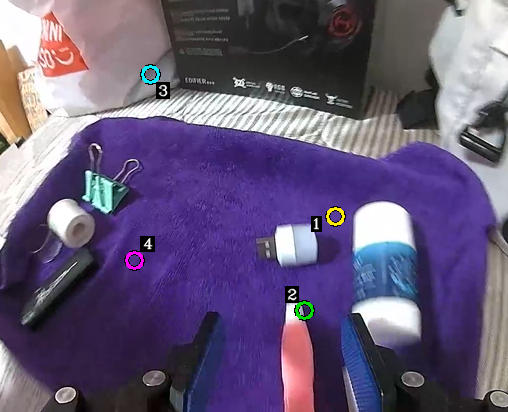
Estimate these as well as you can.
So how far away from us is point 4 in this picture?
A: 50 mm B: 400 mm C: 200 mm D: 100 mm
C: 200 mm
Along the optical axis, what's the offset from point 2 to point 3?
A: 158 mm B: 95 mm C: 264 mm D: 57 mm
A: 158 mm
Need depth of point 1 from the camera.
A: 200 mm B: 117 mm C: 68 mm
A: 200 mm
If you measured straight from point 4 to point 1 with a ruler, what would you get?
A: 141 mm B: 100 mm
A: 141 mm
